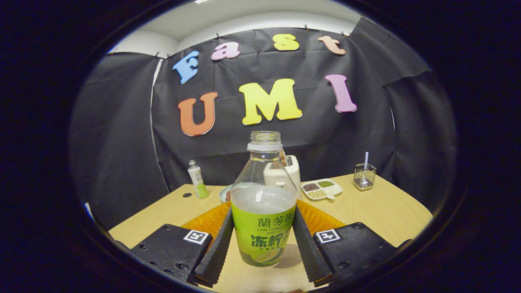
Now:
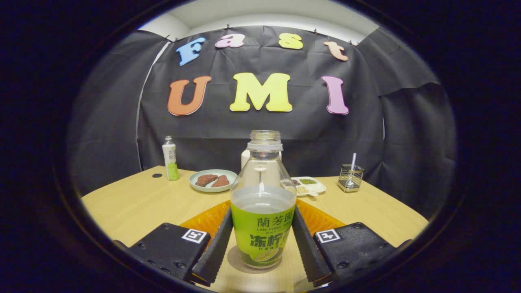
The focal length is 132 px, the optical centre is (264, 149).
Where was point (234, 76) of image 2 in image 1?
[240, 89]
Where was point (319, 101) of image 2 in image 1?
[327, 101]
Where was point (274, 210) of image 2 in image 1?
moved
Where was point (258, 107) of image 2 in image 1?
[269, 118]
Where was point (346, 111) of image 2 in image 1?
[354, 108]
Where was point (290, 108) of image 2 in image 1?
[300, 114]
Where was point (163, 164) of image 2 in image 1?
[190, 183]
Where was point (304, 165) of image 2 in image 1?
[321, 168]
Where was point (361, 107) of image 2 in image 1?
[368, 100]
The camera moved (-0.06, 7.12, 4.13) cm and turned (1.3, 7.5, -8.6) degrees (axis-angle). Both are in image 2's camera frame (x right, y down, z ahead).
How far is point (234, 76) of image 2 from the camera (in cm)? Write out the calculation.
Match in image 1: (240, 89)
Lens distortion: too large to triangulate
Depth: about 64.5 cm
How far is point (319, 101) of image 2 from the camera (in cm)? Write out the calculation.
Match in image 1: (327, 101)
Lens distortion: too large to triangulate
Depth: about 64.6 cm
